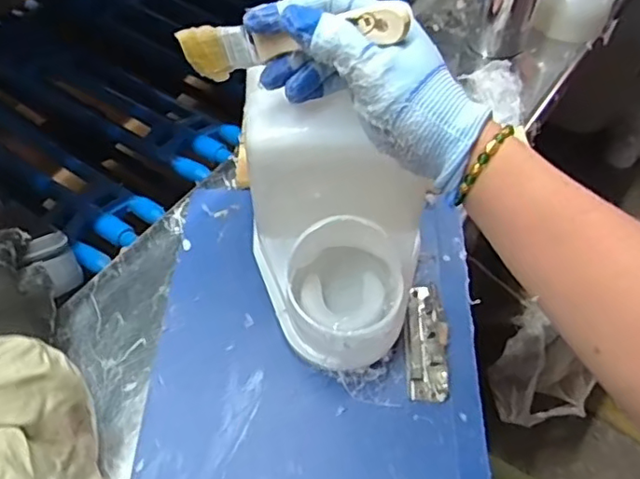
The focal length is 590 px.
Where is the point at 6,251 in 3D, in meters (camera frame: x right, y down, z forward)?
(-0.239, 0.009, 0.446)

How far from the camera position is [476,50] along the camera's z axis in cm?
71.9

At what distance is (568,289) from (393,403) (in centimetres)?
18.5

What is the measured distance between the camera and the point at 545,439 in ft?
3.693

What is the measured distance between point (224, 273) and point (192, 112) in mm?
257

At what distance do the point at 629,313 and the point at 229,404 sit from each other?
0.288 m

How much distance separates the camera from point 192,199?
566mm

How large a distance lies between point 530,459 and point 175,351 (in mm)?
927

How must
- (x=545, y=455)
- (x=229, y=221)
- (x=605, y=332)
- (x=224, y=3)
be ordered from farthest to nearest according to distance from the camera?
(x=545, y=455) > (x=224, y=3) > (x=229, y=221) > (x=605, y=332)

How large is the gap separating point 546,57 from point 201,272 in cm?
55.0

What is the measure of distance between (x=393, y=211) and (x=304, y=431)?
0.180 m

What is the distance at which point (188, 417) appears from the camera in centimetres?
44.3

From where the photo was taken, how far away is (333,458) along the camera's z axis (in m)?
0.431

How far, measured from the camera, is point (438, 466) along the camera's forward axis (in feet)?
1.408

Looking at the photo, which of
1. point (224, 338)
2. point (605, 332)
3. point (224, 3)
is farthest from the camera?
point (224, 3)

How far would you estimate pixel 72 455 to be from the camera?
1.215 feet

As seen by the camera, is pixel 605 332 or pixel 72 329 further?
pixel 72 329

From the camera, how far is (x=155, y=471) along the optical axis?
41.8cm

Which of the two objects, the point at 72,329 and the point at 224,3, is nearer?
the point at 72,329

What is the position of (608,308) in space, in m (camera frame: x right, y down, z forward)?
(0.151, 0.036, 0.305)

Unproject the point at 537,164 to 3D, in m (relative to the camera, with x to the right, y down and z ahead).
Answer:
(0.119, -0.041, 0.321)

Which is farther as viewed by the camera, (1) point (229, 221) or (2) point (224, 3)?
(2) point (224, 3)

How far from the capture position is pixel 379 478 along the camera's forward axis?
16.61 inches
